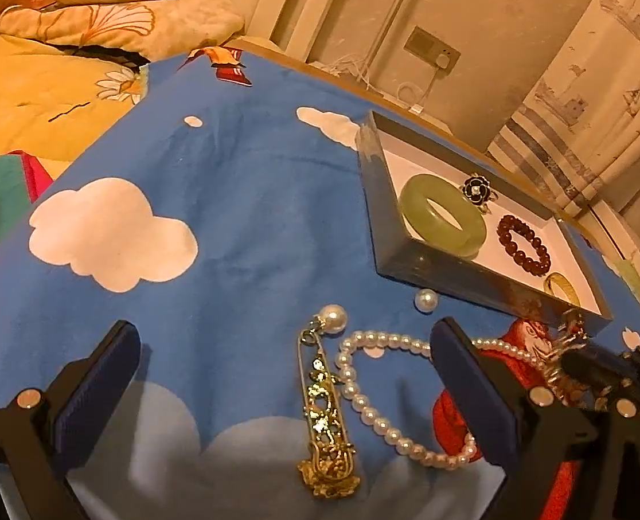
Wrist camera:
The range from the camera to the shallow grey tray at pixel [430, 266] is 0.200 m.
Of the pair the spot at pixel [122, 426] and the gold brooch at pixel [326, 421], the one farther out is the gold brooch at pixel [326, 421].
Depth comparison of the loose pearl at pixel [426, 301] and the spot at pixel [514, 246]: the farther is the spot at pixel [514, 246].
Between the spot at pixel [154, 102] and the blue cloud-print cloth at pixel [172, 169], the one closer to the camera is the blue cloud-print cloth at pixel [172, 169].
The distance from the camera to the spot at pixel [501, 288] comes out to 0.217 m.
From the spot at pixel [122, 426] to the shallow grey tray at pixel [430, 266] it is 0.174 m.
A straight line from the gold brooch at pixel [326, 421] to the loose pearl at pixel [426, 301] would be 0.096 m long.
